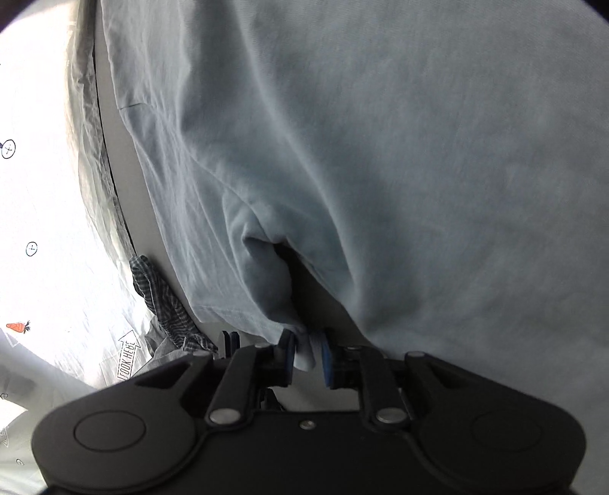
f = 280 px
point (164,460) distance from lens - 1.5 inches
point (233,34) depth - 3.5 inches
distance camera to point (339,135) - 3.6 inches
point (464,116) / point (233,34) distance - 3.9 inches
